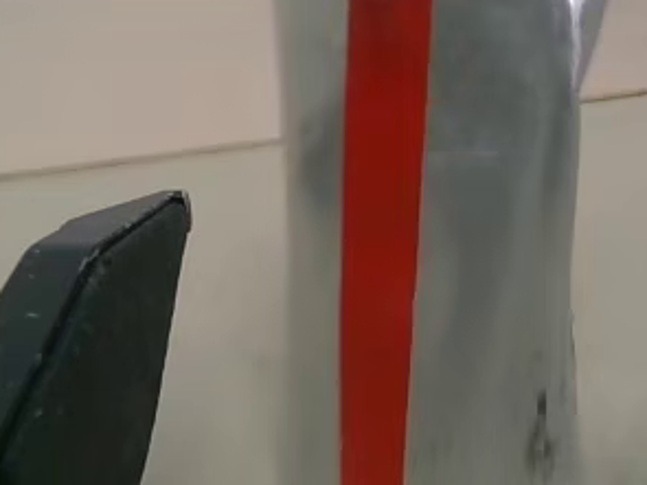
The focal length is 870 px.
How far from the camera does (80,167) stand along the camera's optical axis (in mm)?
266

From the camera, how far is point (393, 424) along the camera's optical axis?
0.122m

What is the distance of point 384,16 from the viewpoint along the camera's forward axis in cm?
9.4

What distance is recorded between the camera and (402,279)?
0.362ft

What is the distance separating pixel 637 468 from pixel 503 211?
72mm

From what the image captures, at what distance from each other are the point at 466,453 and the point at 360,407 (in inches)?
0.66

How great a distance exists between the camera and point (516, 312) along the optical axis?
4.52 inches

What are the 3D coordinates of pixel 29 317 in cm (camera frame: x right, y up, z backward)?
(-2.3, -0.6, -7.1)

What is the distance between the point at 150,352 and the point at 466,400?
47 mm

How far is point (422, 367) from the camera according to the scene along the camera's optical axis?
0.116 m

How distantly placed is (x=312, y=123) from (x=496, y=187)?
2.4 centimetres

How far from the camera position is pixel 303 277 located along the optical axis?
11.4 centimetres

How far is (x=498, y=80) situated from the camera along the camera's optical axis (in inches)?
3.84

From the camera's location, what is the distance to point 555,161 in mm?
105

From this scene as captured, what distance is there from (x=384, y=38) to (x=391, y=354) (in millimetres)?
43

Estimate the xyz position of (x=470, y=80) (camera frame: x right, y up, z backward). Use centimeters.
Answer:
(1.7, 1.9, -9.7)

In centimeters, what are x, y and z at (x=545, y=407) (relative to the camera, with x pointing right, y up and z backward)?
(3.4, -2.5, -13.1)
